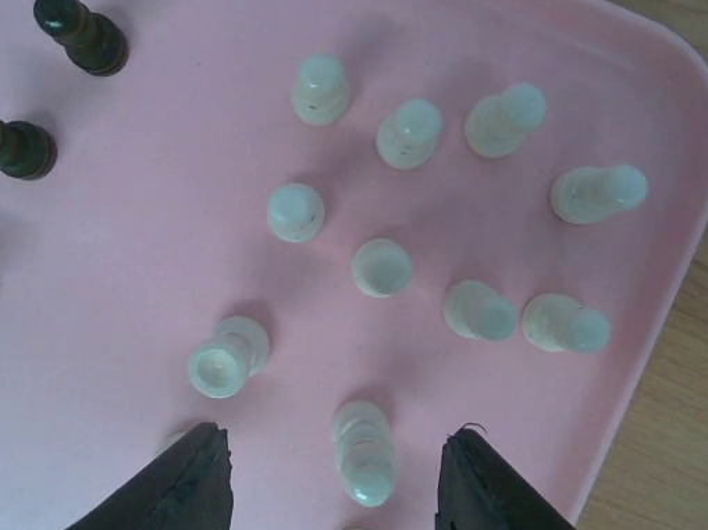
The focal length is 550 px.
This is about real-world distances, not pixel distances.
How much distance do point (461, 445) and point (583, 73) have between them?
0.12 meters

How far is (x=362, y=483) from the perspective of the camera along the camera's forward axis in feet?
0.37

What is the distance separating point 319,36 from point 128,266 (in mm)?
83

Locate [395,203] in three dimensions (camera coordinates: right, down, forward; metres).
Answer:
(0.012, -0.017, 0.153)

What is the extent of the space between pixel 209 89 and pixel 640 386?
0.15 m

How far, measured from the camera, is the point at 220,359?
0.12 meters

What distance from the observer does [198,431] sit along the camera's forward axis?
81mm

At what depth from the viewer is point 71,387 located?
0.15m

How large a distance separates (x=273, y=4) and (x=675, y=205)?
0.12m

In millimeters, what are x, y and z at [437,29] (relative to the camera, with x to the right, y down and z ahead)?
(23, -65, 151)

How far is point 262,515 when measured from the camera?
0.15 m

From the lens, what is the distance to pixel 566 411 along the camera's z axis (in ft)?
0.51

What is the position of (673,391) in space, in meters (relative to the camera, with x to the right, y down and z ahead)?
(0.093, 0.037, 0.160)

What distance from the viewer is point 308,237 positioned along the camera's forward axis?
5.77 inches

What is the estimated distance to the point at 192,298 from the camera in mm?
152

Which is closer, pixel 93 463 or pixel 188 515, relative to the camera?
pixel 188 515

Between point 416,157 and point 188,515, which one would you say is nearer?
point 188,515

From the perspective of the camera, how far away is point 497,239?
0.506 feet

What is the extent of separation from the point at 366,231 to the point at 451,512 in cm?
8.3

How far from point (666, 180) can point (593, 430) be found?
0.07 metres
